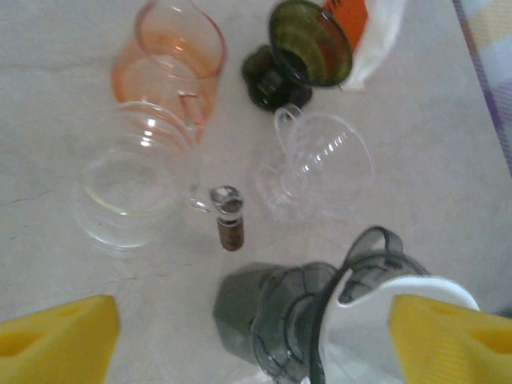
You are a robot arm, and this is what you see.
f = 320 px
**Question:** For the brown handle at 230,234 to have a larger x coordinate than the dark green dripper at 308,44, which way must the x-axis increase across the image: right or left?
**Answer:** left

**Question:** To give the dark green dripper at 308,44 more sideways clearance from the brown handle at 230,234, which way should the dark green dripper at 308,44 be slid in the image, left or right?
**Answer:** right

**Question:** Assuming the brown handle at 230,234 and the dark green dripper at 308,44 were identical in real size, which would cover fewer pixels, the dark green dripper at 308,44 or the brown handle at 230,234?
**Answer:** the dark green dripper

